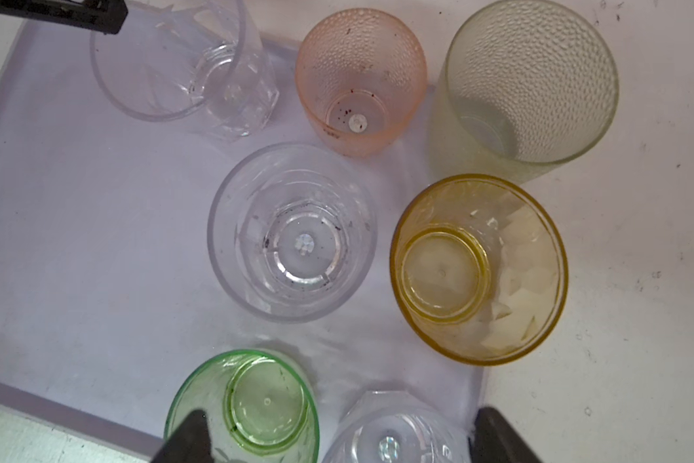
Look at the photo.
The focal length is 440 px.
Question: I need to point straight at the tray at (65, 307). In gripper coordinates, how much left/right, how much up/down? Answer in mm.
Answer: 178 to the left, then 117 down

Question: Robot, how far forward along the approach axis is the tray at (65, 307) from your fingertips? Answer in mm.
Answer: 171

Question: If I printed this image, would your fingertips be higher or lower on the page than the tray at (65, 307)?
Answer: lower

